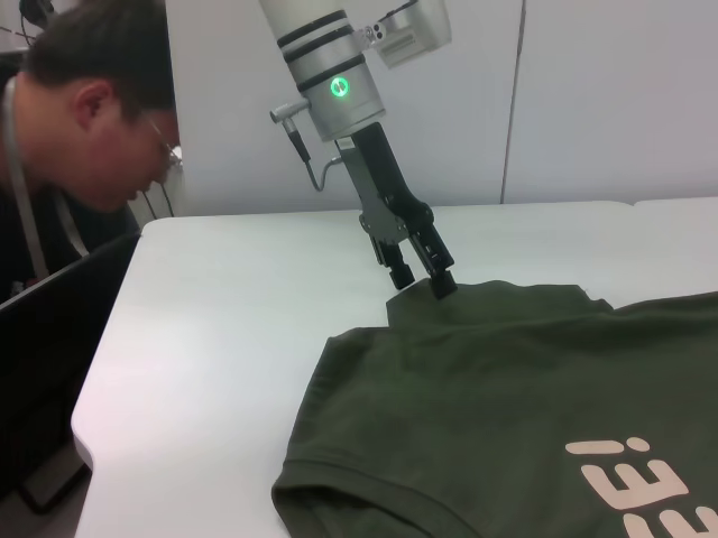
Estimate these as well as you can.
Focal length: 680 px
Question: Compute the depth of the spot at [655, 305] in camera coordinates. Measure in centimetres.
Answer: About 59.7 centimetres.

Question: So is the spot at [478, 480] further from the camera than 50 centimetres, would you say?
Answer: No.

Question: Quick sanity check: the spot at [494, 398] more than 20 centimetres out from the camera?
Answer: Yes.

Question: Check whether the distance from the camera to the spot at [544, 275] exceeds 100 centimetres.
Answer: No.

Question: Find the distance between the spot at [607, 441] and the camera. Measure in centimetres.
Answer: About 43.7 centimetres.

